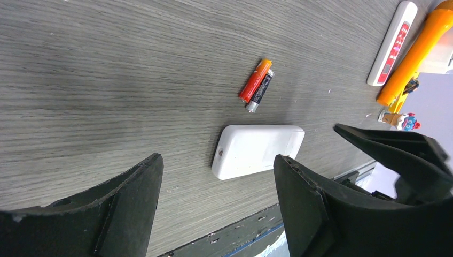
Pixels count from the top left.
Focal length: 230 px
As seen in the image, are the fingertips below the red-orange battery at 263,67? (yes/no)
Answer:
yes
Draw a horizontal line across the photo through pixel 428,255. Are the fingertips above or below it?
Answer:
above
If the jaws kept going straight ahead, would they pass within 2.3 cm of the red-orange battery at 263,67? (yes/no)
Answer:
no
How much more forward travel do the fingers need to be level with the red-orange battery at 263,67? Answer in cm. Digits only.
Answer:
9.4
